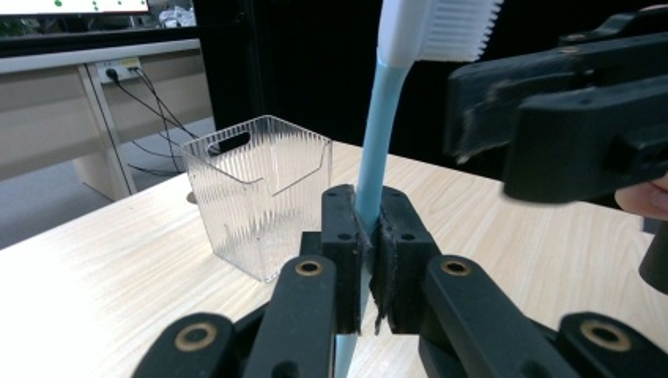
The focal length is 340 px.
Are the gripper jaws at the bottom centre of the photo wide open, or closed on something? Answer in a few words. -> Closed on something
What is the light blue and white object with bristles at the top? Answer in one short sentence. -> It is a toothbrush.
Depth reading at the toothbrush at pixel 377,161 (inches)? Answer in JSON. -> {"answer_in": 3.4}
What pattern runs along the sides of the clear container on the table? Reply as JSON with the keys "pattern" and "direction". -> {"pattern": "ridged lines", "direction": "vertical"}
